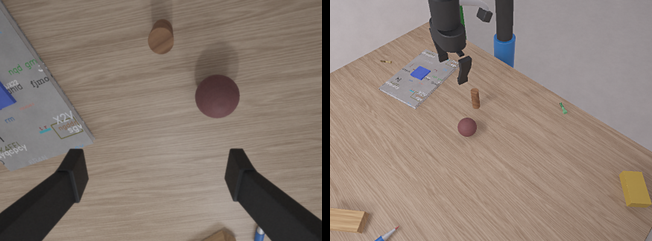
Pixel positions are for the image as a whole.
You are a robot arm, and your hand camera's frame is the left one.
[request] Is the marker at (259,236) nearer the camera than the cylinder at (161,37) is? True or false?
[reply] False.
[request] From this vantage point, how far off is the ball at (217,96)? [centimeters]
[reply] Roughly 25.7 cm from the viewpoint.
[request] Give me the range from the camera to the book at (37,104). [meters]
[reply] Close to 0.317 m.
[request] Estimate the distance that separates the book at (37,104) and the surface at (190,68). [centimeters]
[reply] Around 22.5 cm.
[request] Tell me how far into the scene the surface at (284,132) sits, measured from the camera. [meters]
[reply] Roughly 0.343 m from the viewpoint.
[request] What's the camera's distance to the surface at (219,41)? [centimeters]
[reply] Around 27.7 cm.
